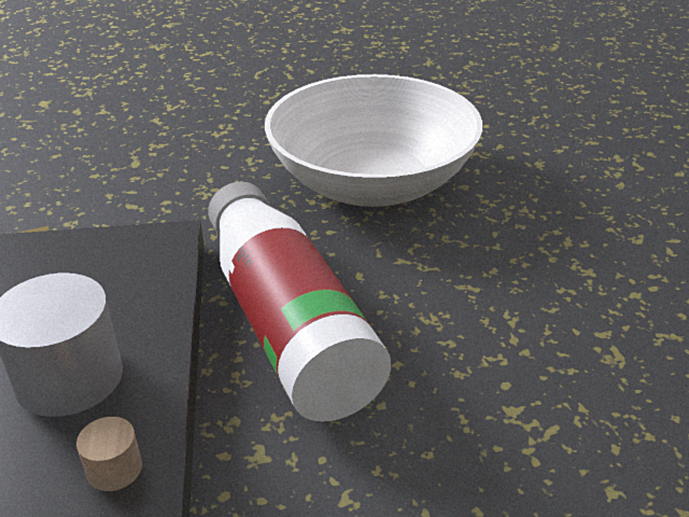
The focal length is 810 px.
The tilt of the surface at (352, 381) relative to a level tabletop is 90 deg.
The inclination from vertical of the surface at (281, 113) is 19 deg.
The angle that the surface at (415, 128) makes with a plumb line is 44 deg.
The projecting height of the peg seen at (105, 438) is 1.6 cm.
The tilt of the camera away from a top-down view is 53 deg.
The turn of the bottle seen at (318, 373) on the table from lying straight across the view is 66 deg.
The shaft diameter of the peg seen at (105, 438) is 1.9 cm.
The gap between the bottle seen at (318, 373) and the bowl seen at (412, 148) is 2.2 cm.
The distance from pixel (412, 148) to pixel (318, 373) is 21.9 cm.
